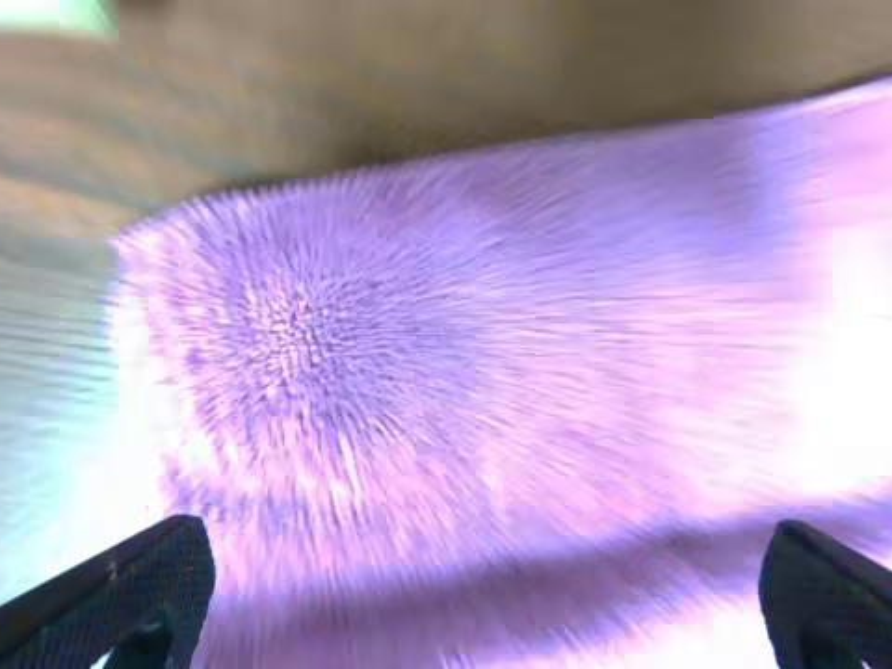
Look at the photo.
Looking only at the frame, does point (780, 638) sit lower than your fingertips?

yes

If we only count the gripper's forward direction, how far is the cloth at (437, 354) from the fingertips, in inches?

~3.0 inches

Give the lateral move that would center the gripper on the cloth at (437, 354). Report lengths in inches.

left: 0.4 inches

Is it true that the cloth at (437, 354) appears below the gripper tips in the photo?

no

